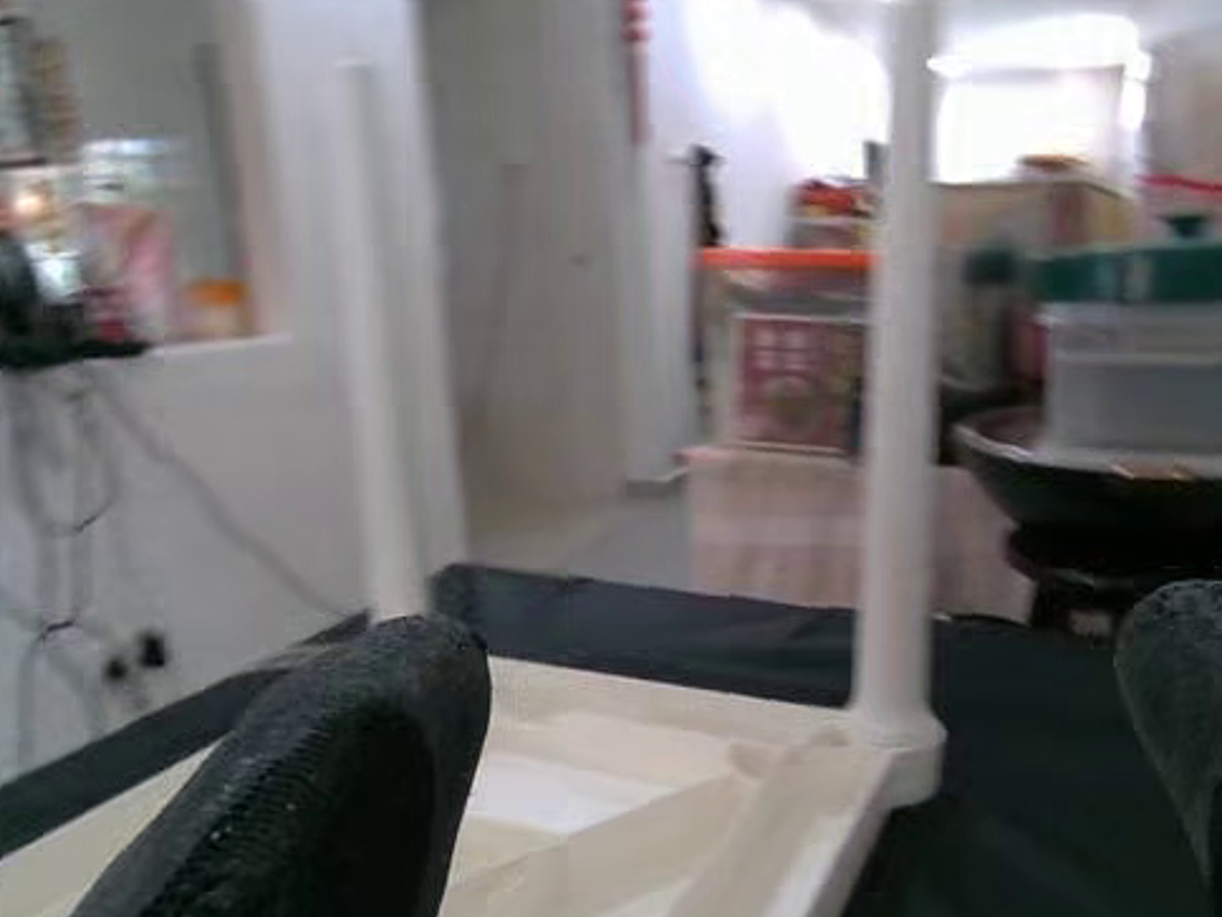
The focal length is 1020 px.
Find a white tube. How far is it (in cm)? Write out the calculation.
Pixel: (889, 716)
Endpoints: (892, 54), (898, 802)
Span in the image = sqrt((898 - 892)^2 + (802 - 54)^2) = 748 px
Physical span ≈ 36.6 cm
Distance = focal length * physical span / span in the image = 1020 * 36.6 / 748 = 49.9 cm
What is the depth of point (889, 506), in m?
0.509
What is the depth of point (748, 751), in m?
0.536
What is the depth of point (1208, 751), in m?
0.084
